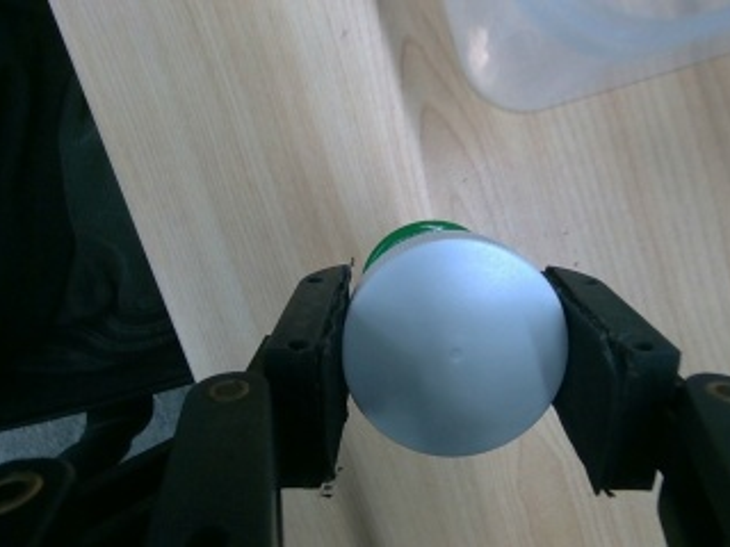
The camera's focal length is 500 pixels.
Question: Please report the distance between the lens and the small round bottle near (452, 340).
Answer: 83 mm

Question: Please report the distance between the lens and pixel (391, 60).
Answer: 205 mm

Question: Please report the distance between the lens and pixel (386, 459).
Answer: 224 mm

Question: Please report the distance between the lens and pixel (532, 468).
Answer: 222 mm

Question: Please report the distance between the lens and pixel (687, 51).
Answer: 199 mm

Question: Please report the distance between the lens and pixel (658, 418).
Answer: 68 mm

